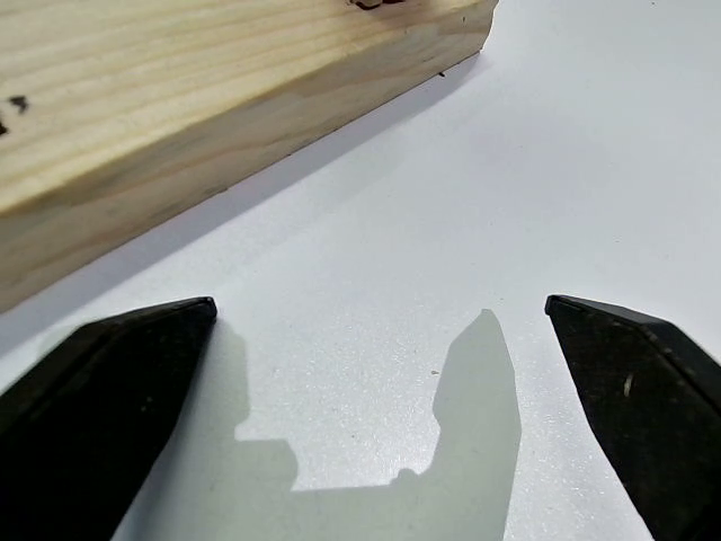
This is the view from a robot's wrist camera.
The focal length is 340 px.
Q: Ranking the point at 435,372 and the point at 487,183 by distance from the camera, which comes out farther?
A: The point at 487,183
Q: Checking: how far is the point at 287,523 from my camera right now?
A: ~8.4 cm
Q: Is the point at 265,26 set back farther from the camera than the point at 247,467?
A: Yes
